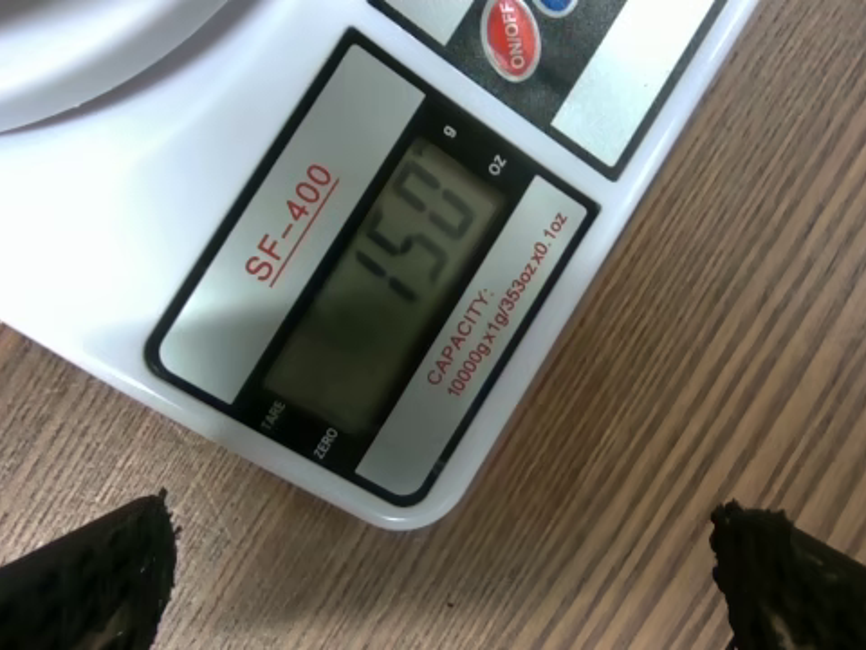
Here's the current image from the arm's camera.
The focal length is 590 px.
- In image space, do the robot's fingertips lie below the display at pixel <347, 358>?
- Yes.
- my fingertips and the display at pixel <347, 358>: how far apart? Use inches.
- Around 1.4 inches.
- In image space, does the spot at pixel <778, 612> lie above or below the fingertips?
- Below.
